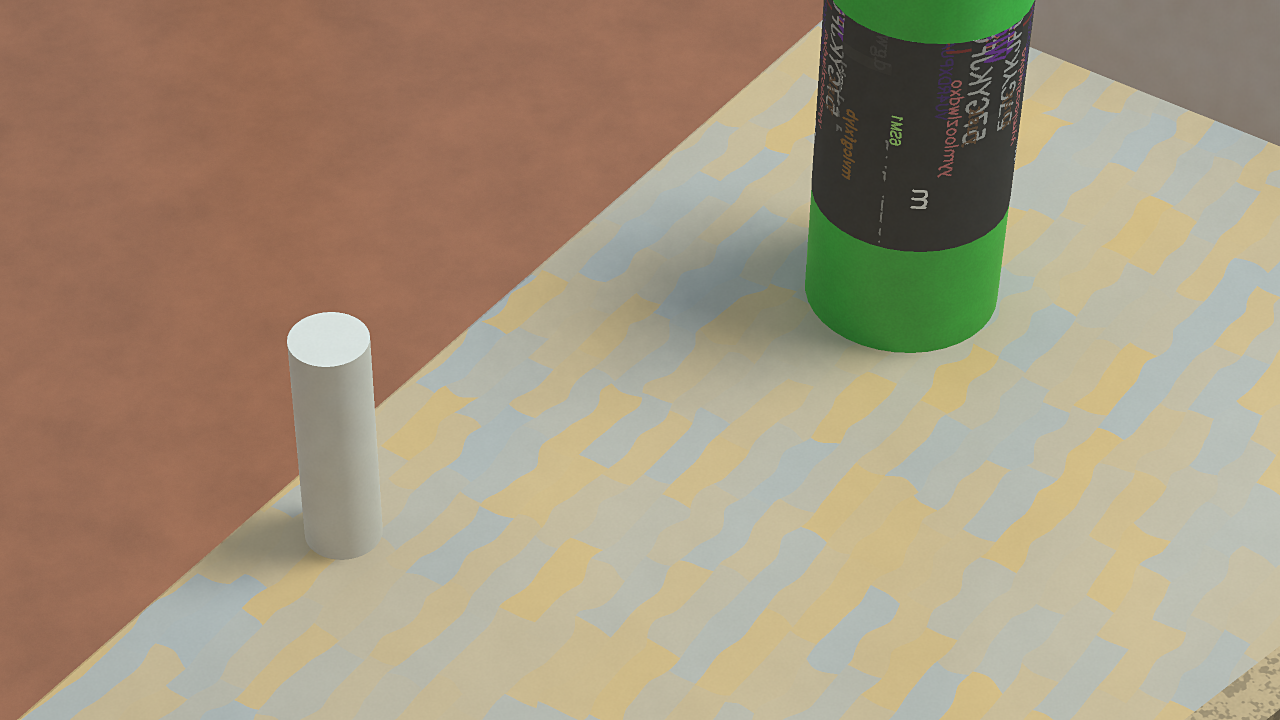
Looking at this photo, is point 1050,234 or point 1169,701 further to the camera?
point 1050,234

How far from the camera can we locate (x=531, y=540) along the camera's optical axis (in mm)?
816

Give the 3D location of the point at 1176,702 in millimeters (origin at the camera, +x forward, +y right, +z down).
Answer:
(774, 144, 92)

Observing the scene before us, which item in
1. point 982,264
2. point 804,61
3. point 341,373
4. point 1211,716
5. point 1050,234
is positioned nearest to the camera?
point 1211,716

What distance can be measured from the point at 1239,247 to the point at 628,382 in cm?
20.5

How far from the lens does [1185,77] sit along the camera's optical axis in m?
1.11

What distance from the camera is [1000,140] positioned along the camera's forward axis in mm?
835

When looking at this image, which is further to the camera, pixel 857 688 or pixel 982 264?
pixel 982 264

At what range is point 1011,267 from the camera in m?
0.91

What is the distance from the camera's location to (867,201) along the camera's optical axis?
0.84 m

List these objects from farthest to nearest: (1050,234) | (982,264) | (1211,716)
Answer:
(1050,234), (982,264), (1211,716)

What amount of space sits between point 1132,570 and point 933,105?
142 mm

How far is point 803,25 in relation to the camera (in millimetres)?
2508

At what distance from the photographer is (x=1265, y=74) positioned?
1086 mm

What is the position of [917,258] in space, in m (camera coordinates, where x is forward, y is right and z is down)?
(0.852, 0.082, -0.030)

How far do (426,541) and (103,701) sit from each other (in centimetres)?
10.3

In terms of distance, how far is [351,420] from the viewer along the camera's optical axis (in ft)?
2.54

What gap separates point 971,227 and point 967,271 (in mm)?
17

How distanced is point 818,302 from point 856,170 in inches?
2.37

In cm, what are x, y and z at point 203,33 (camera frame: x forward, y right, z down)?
(248.7, -37.6, -28.2)

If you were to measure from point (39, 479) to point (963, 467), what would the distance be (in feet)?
4.41

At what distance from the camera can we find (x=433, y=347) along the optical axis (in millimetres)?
2189
